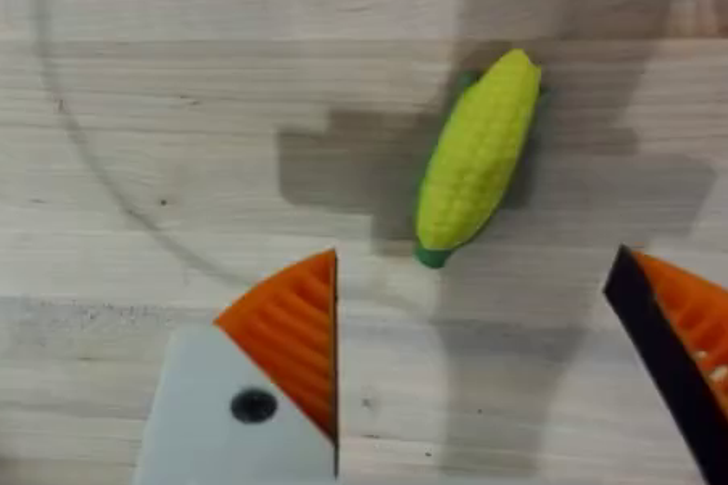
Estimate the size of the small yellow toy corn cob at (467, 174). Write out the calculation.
Actual span ≈ 9.2 cm
Endpoints: (428, 266), (522, 50)
Span in the image = √((522 - 428)² + (266 - 50)²) = 236 px
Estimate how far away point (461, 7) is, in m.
0.244
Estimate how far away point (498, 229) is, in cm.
28.2
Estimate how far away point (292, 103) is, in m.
0.270
